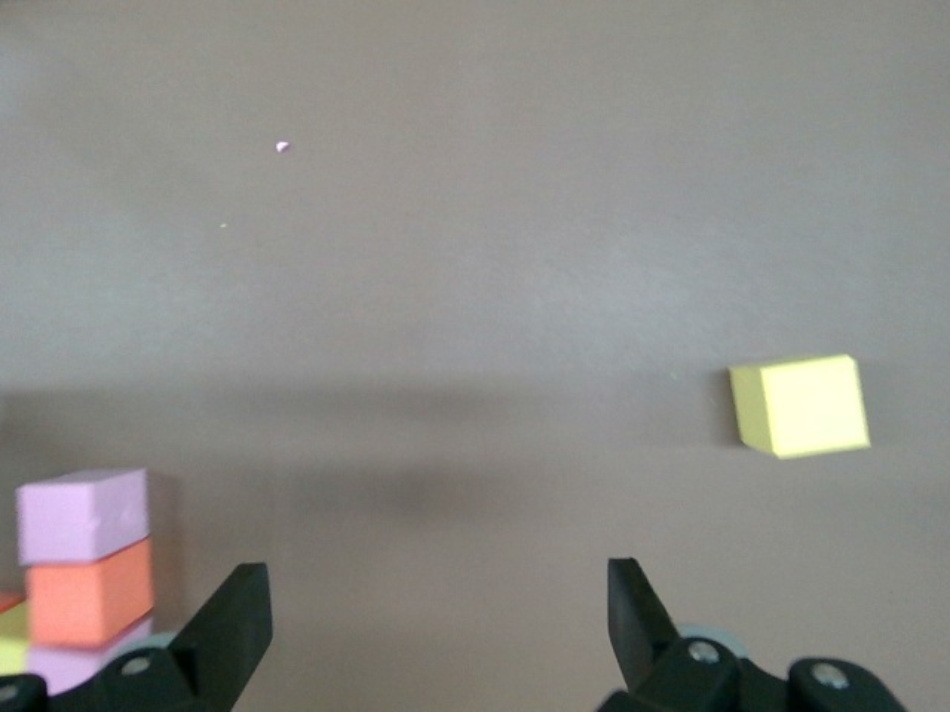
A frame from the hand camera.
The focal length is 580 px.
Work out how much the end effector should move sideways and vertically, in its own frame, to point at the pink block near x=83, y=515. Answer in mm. The alignment correction needed for the pink block near x=83, y=515 in gripper coordinates is 287 millimeters to the left and 90 millimeters down.
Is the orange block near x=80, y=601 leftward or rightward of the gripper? The answer is left.
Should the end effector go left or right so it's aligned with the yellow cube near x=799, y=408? That's right.
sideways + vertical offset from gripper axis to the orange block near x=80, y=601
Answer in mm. Move 291 millimeters to the left and 157 millimeters down.
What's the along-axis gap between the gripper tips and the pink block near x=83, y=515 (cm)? Approximately 26 centimeters.
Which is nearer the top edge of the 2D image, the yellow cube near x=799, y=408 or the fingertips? The yellow cube near x=799, y=408 is nearer the top of the 2D image than the fingertips.
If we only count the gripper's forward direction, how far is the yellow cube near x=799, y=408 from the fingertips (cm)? About 21 centimeters.
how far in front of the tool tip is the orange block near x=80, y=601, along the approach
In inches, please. The orange block near x=80, y=601: 10 inches.
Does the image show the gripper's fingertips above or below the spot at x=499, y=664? In the image, the gripper's fingertips are above the spot at x=499, y=664.
